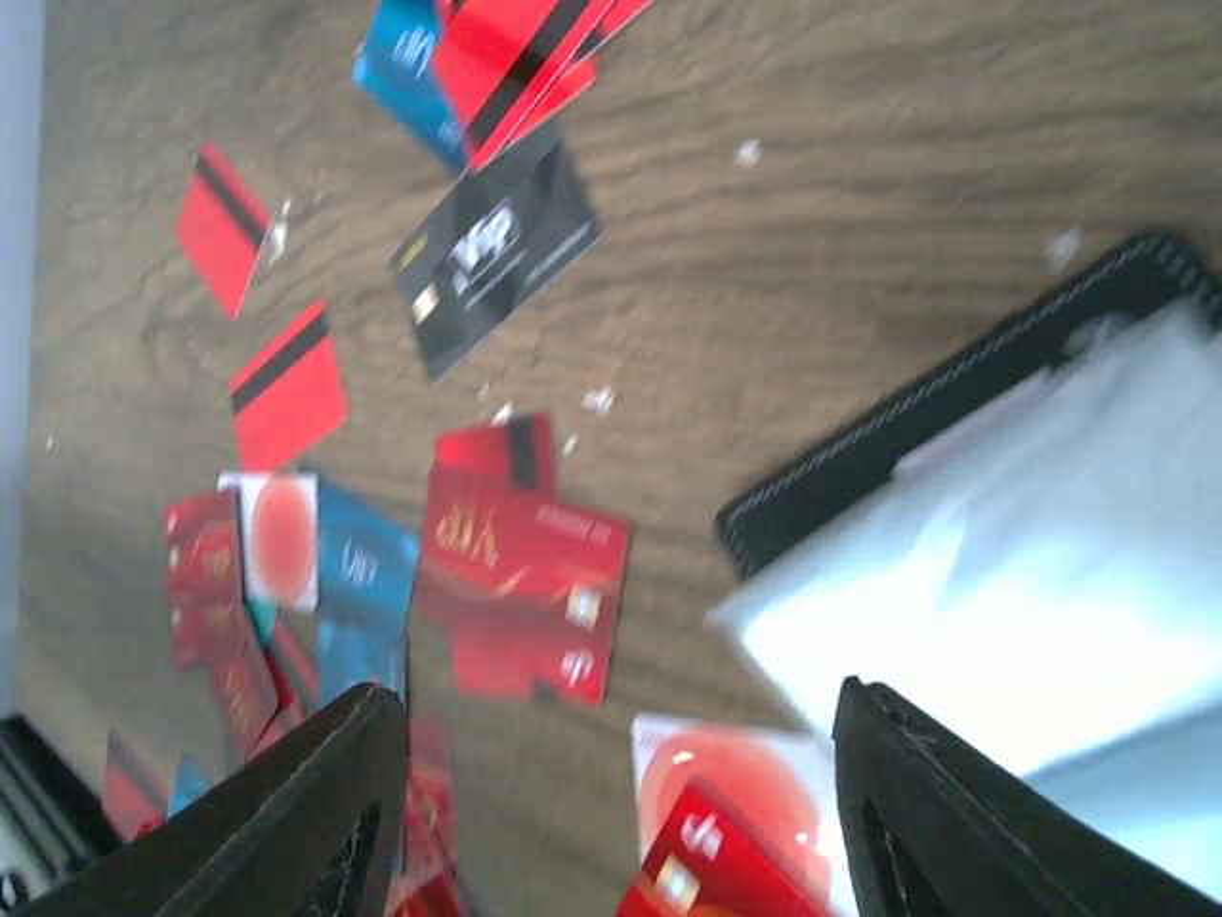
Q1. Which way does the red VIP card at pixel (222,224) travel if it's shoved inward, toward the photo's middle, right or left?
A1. Right.

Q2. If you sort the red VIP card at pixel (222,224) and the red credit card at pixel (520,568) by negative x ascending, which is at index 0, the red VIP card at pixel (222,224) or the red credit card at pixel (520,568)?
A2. The red credit card.

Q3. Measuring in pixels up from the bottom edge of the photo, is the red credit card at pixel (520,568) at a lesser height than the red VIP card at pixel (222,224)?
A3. Yes.

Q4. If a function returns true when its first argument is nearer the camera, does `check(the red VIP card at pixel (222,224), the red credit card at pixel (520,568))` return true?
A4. No.

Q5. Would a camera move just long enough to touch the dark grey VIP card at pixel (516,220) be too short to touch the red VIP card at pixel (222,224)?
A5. Yes.

